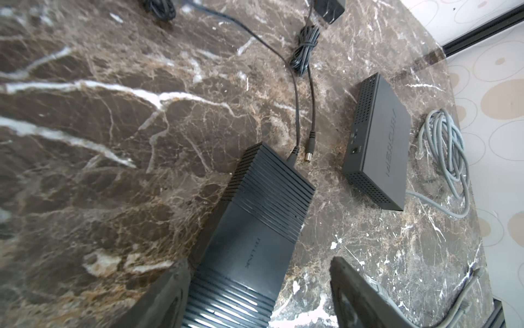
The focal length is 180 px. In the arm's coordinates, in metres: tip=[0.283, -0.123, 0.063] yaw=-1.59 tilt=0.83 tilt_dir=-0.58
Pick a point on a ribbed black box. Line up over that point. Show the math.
Ribbed black box: pixel (244, 246)
Spot straight below the gripper: (234, 256)
Error right in the picture ≈ 0.007 m
Error up in the picture ≈ 0.004 m
Picture right, in the arm's axes = (cos(yaw), sin(yaw)) = (cos(-1.59), sin(-1.59)) = (-0.019, -1.000)
Picture up, in the arm's axes = (-sin(yaw), cos(yaw)) = (1.000, -0.019)
Move = error right · picture right + error up · picture up = 0.007 · (-0.019, -1.000) + 0.004 · (1.000, -0.019) = (0.004, -0.007) m
Goal = tip + move = (0.283, -0.123) + (0.004, -0.007) = (0.287, -0.130) m
Distance to move = √(0.004² + (-0.007)²) = 0.008 m
Lined up already (within 0.02 m)? 0.008 < 0.02, so yes
